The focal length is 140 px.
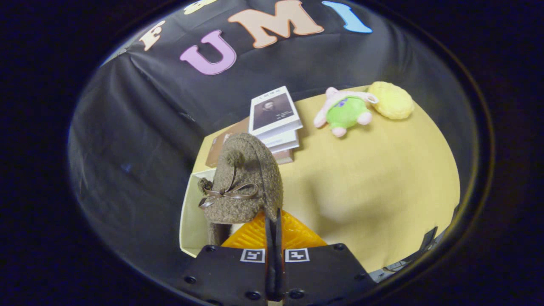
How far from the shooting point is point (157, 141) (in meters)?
0.611

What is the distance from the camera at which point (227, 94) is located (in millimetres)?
735

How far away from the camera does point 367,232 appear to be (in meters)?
0.242

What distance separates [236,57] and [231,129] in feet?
1.496

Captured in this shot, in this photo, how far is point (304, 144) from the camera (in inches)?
18.01

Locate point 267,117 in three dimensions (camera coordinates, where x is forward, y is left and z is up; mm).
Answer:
(440, 24, 153)

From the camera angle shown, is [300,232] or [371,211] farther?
[371,211]

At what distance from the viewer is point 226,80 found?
646 millimetres

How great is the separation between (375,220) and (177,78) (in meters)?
1.213

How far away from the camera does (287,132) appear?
41.0cm

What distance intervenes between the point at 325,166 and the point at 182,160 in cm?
83.9

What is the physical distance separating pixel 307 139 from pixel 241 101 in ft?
1.853

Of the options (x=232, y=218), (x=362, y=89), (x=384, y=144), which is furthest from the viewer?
(x=362, y=89)

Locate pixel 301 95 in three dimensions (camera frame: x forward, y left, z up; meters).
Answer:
(0.721, -0.155, 0.416)

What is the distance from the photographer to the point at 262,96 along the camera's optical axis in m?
0.558

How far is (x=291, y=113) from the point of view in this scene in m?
0.403

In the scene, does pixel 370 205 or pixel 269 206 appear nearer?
pixel 269 206

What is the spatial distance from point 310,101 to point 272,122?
0.282 m

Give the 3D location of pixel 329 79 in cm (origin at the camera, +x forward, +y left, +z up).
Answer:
(59.5, -29.1, 49.0)

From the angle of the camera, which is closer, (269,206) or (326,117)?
(269,206)

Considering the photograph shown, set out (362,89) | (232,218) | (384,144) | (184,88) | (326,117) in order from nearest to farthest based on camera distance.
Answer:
(232,218) < (384,144) < (326,117) < (362,89) < (184,88)

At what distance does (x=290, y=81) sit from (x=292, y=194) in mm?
648

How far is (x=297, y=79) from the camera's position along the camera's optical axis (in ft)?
2.051
